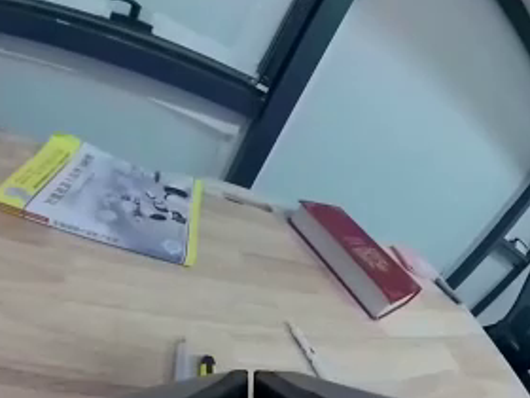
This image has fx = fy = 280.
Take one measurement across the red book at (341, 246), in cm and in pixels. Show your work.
Real size ≈ 26.9 cm
Endpoints: (300, 205), (401, 306)
Size in the image = √((401 - 300)² + (306 - 205)²) = 143 px
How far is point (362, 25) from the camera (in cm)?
76.6
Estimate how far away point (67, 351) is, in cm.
21.1
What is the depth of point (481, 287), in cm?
204.0
